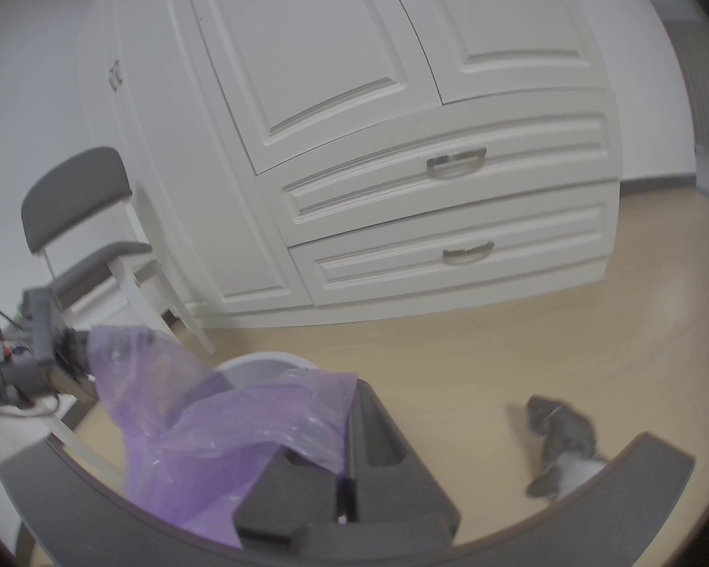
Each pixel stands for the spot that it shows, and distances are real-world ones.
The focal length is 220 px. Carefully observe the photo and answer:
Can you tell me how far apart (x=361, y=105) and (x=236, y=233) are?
1.395ft

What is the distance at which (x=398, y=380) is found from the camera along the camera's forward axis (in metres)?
0.417

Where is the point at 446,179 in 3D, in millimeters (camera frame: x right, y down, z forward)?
(169, -186, 356)

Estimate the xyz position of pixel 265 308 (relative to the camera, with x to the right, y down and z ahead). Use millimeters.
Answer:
(-276, 81, 649)

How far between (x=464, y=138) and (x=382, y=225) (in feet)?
0.742

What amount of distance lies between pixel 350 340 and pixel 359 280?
0.161m

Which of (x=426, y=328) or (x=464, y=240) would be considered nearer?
(x=464, y=240)

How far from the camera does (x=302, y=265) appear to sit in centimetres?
52.9

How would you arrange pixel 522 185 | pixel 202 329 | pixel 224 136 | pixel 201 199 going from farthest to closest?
1. pixel 202 329
2. pixel 201 199
3. pixel 224 136
4. pixel 522 185

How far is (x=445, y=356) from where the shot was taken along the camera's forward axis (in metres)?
0.427

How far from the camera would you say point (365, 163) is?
0.369 m

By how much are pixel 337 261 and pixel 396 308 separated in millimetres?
193

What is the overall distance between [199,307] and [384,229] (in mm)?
775

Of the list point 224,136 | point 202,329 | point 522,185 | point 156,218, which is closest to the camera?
point 522,185

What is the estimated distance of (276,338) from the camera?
2.149 feet

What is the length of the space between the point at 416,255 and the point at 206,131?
565 mm

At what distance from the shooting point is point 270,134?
1.197 ft

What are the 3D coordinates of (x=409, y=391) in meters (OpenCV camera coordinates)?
(0.105, 0.205, 0.389)

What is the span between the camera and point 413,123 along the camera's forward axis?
314 mm

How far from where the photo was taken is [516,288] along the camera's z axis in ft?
1.492

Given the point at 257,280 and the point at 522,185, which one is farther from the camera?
the point at 257,280

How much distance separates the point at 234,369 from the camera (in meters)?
0.227

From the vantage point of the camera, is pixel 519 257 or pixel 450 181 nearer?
pixel 450 181
